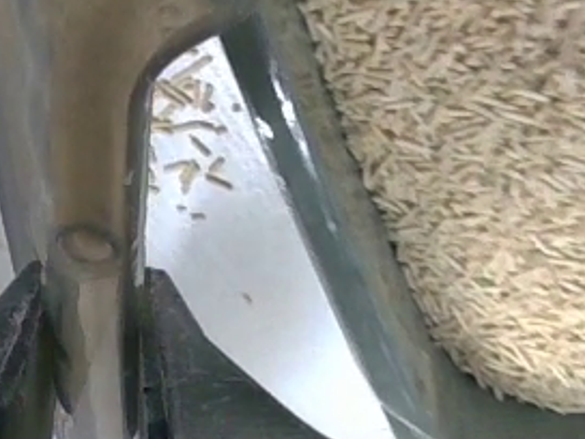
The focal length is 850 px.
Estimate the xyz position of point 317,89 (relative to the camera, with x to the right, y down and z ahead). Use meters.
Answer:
(0.005, -0.027, 0.180)

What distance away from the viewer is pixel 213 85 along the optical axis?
0.213m

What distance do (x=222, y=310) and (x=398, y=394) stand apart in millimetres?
80

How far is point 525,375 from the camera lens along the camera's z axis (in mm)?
250

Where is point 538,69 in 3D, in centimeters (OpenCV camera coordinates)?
(5.3, -3.3, 19.4)

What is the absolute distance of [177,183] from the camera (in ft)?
0.761

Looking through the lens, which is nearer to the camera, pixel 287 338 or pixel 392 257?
pixel 392 257

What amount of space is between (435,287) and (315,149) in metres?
0.077

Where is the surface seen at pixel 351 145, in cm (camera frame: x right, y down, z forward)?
(1.3, -1.7, 19.2)

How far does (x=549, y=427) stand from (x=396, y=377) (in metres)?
0.081

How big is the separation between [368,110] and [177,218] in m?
0.074

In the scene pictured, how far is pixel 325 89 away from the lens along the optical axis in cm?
18.3

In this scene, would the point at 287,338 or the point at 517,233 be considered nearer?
the point at 517,233

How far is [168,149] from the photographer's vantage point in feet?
0.736

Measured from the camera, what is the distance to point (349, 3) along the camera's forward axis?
179 millimetres

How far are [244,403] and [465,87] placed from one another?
0.123 metres

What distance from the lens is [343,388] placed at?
0.948ft

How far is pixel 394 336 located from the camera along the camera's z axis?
7.60 inches

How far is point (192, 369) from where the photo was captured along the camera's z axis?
0.098 meters

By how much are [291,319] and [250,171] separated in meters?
0.058
